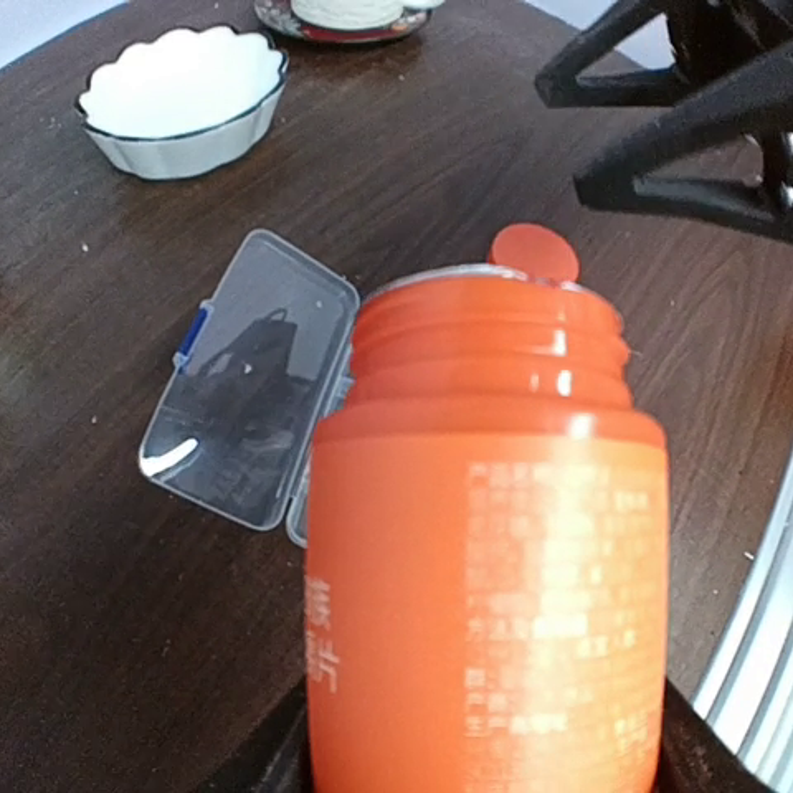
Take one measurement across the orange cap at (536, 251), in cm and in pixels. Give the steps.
True size ≈ 5.0 cm
Endpoints: (496, 238), (579, 265)
Apparent size = √((579 − 496)² + (265 − 238)²) = 87 px
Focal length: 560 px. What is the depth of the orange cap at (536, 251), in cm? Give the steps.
Distance = focal length × true size ÷ apparent size = 560 × 5.0 ÷ 87 = 32.2 cm
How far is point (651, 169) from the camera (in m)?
0.140
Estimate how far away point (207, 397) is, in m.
0.216
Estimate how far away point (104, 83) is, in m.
0.265
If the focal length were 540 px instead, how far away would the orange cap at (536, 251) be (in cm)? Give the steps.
Distance = focal length × true size ÷ apparent size = 540 × 5.0 ÷ 87 = 31.0 cm
